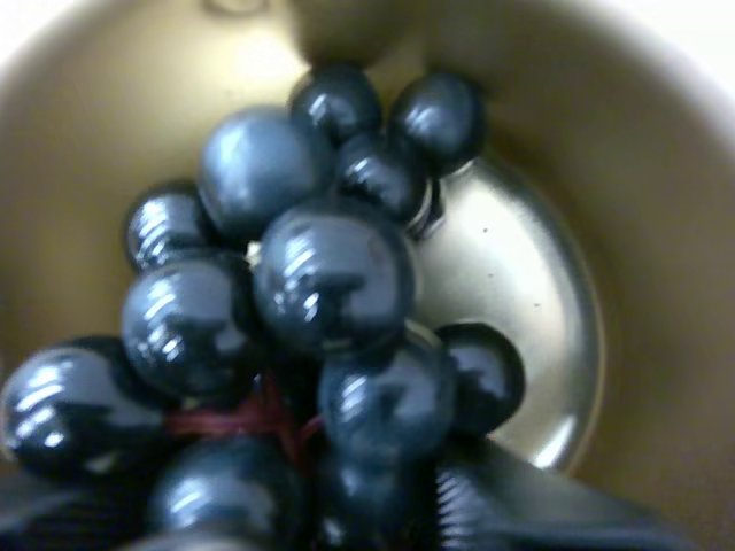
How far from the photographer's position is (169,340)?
69mm

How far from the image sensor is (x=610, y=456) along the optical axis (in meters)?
0.121
